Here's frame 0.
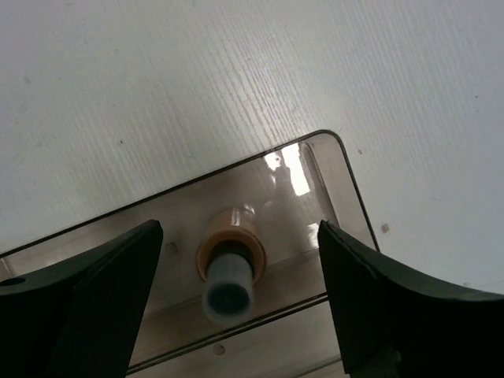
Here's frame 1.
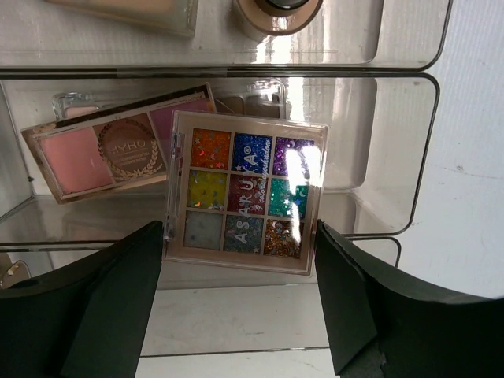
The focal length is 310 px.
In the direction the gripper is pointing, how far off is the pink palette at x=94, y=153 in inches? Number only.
1.7
